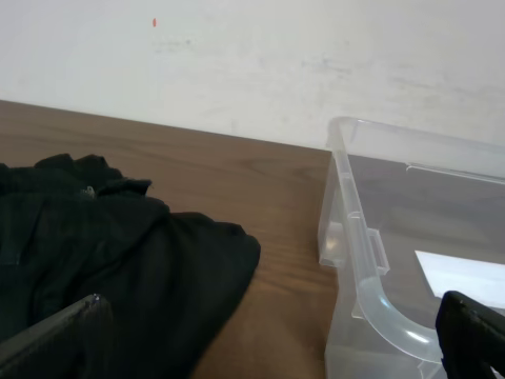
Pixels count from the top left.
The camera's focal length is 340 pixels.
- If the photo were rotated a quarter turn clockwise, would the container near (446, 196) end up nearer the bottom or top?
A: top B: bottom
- B
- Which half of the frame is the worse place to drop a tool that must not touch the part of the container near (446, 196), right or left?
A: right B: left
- A
